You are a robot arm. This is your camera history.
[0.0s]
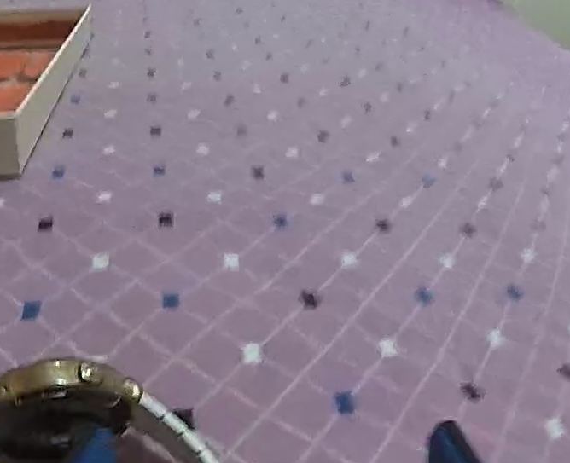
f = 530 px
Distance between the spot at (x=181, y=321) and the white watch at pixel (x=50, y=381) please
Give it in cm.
About 7.3 cm, straight-line.

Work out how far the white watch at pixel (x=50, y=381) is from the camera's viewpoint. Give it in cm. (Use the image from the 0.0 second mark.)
Looks like 11.5 cm.

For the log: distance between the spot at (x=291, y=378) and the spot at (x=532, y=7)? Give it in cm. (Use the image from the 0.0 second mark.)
About 150.3 cm apart.

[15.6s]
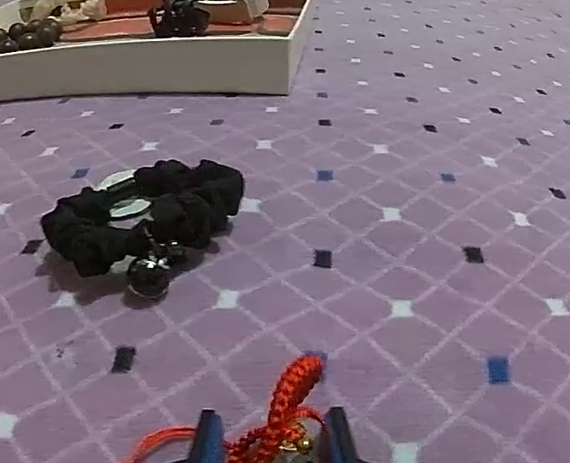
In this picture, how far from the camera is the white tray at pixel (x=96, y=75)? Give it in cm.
The depth is 30.4 cm.

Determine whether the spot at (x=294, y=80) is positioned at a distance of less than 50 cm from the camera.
yes

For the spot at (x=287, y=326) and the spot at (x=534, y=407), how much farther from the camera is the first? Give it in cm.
Approximately 2.5 cm.

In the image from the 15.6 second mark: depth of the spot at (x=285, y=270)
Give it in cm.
It's about 17.2 cm away.

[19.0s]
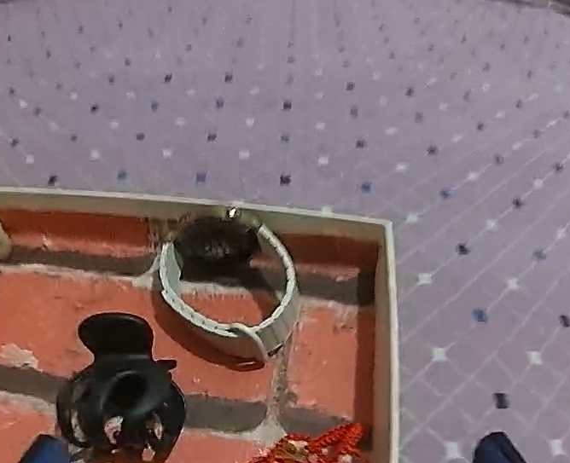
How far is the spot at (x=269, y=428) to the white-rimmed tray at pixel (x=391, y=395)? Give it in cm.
approx 5.5 cm

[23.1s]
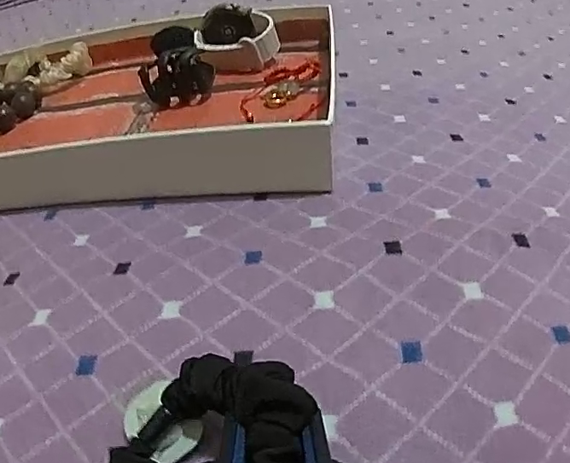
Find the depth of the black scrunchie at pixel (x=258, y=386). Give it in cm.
Roughly 11.5 cm from the viewpoint.

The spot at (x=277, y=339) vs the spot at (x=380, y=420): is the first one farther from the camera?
yes

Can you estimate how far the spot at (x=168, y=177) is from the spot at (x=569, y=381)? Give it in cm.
Somewhere around 18.8 cm.

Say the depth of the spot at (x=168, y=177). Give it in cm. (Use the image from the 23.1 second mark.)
Estimated at 24.3 cm.

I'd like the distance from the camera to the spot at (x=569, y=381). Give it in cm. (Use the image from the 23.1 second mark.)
Depth: 14.4 cm.

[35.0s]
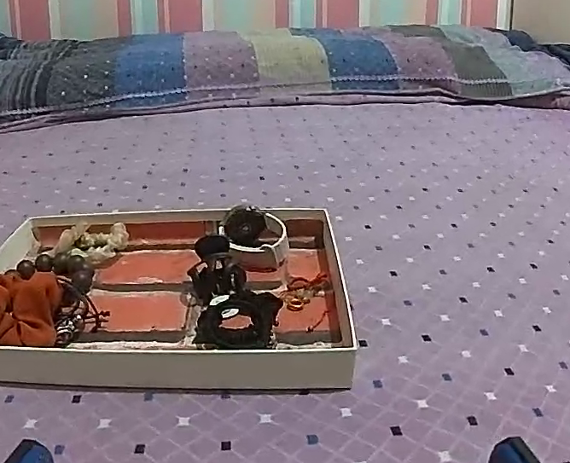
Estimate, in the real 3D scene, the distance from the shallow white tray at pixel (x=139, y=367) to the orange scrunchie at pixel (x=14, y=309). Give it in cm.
Just about 11.2 cm.

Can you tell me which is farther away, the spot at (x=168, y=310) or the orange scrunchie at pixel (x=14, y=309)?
Looks like the spot at (x=168, y=310).

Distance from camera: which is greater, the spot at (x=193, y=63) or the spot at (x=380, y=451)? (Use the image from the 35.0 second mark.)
The spot at (x=193, y=63), by depth.

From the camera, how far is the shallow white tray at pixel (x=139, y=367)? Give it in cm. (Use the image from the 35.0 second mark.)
Roughly 34.1 cm from the viewpoint.

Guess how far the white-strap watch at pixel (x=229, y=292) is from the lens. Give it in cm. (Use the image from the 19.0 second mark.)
Around 26.6 cm.

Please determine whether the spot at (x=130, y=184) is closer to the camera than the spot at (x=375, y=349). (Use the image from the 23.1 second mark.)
no

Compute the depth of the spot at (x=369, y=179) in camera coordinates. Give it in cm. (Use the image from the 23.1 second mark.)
Somewhere near 24.9 cm.

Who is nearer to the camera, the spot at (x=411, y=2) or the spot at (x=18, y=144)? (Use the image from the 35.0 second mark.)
The spot at (x=18, y=144) is closer to the camera.

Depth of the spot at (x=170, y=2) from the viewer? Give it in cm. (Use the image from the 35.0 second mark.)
I'd say 166.8 cm.

